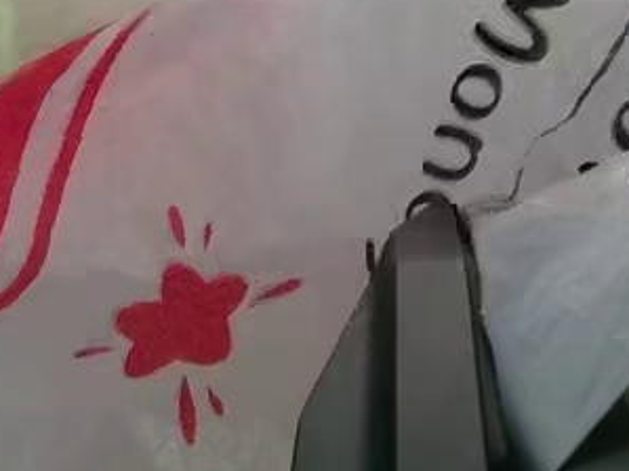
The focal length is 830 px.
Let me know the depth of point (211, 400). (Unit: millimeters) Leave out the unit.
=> 124
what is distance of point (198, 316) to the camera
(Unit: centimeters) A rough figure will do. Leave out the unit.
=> 13
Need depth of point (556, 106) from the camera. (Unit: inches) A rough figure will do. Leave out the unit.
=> 4
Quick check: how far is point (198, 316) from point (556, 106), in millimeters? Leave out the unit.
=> 60
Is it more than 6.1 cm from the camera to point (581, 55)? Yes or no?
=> Yes
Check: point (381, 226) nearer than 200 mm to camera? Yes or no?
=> Yes
